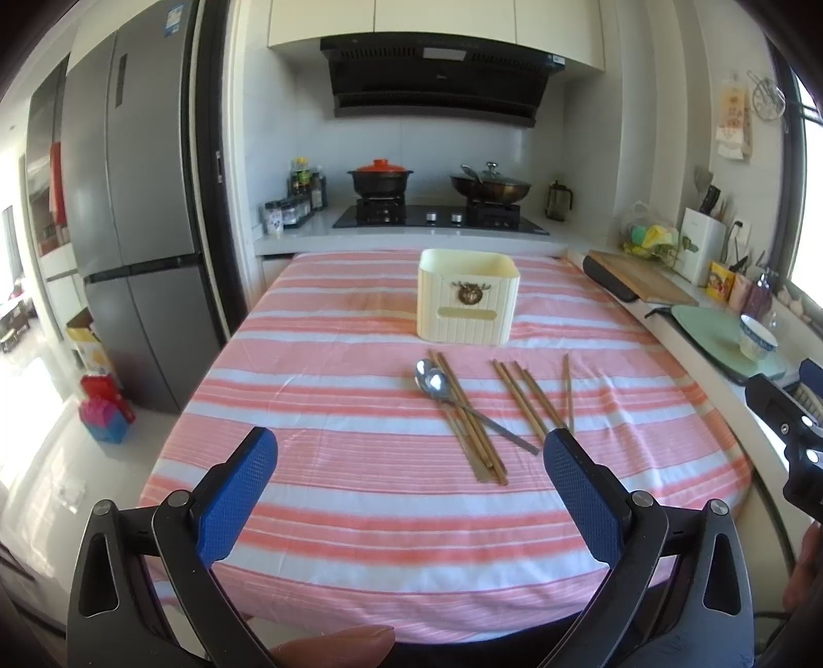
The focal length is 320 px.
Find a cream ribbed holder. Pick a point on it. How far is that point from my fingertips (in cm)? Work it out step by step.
Where the fingertips would meet: pixel (408, 423), depth ≈ 13.1 cm
Cream ribbed holder: pixel (467, 291), depth ≈ 47.7 cm
Ahead = object depth - fingertip depth = 47.7 - 13.1 = 34.6 cm
Right of the fingertips ≈ 8.9 cm
Down from the fingertips ≈ -11.0 cm
Straight-line distance = √(ahead² + right² + down²) = √(34.6² + 8.9² + (-11.0)²) = 37.4 cm
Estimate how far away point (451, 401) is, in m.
0.41
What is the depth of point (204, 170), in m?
0.68
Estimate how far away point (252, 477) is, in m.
0.09
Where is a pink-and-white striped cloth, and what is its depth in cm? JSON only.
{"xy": [373, 522], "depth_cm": 26.8}
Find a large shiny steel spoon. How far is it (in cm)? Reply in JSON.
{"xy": [430, 376], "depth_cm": 41.2}
